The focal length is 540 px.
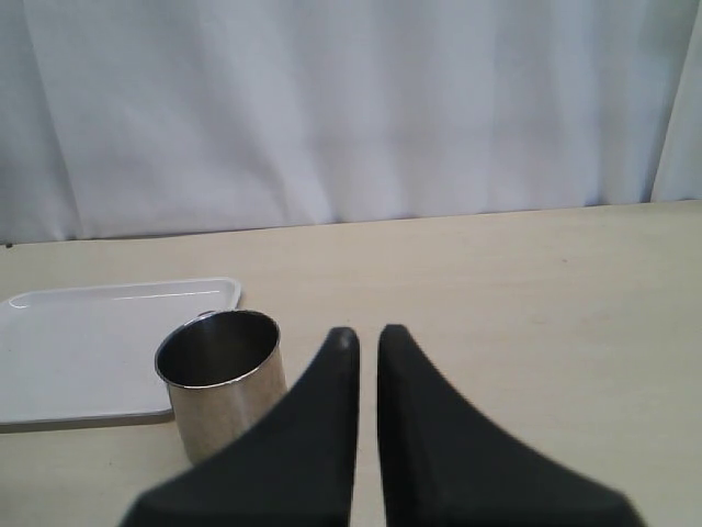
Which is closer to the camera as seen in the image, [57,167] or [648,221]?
[648,221]

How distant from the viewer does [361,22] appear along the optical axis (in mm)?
607

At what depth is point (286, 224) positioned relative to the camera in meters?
0.729

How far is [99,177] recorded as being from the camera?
71.0cm

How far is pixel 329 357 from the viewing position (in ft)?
0.323

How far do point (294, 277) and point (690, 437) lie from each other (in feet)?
1.261

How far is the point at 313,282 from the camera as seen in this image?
586mm

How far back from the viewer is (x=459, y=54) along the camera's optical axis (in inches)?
24.38

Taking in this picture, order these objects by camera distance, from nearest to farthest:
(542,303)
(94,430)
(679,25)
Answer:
(94,430), (542,303), (679,25)

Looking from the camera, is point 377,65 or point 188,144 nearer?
point 377,65

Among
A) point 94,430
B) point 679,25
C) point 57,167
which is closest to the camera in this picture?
point 94,430

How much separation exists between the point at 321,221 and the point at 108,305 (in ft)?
0.920

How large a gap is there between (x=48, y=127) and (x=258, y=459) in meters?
0.736

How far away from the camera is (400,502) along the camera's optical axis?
0.077 metres

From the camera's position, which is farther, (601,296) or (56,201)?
(56,201)

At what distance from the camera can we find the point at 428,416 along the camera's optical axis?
78 millimetres

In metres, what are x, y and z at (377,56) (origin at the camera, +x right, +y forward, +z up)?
(0.032, 0.623, 0.213)

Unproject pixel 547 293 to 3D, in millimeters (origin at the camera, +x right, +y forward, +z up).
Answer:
(192, 527, -50)

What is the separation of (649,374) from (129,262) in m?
0.567

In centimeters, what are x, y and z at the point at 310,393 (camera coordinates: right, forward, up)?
(-0.6, 8.5, -2.4)

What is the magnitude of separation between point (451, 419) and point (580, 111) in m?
0.652

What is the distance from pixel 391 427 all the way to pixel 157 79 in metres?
0.643

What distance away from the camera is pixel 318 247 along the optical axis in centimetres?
66.2
